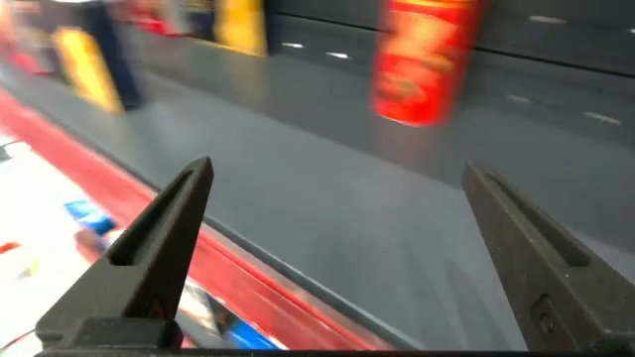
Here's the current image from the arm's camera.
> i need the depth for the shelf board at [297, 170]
28.5 centimeters
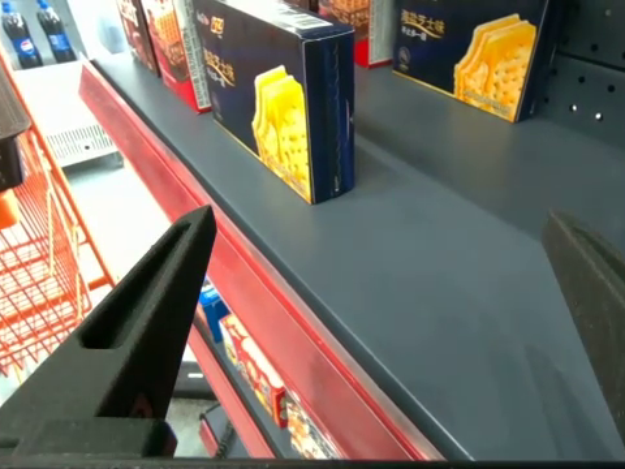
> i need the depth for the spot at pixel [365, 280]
24.2 centimeters
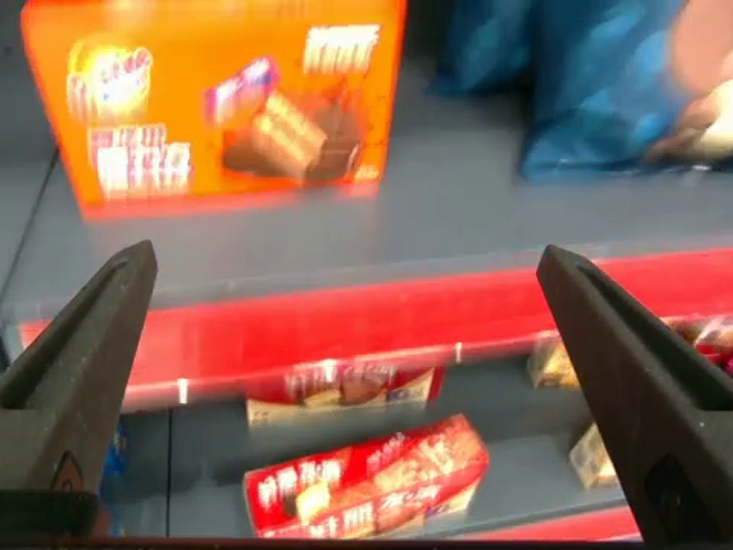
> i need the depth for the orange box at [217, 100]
25.7 centimeters
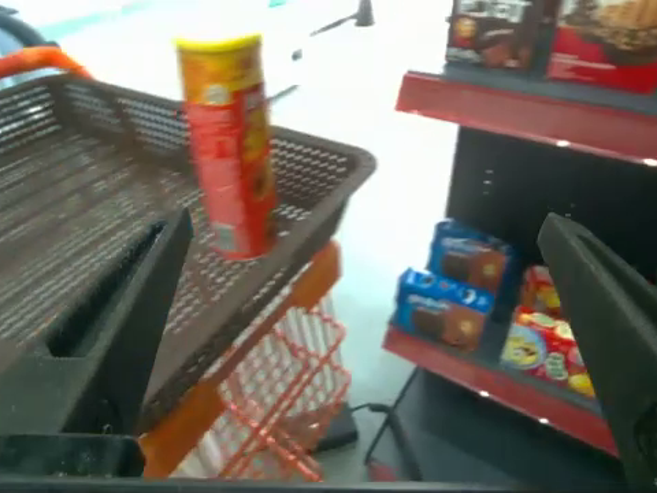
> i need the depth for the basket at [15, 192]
53.7 centimeters
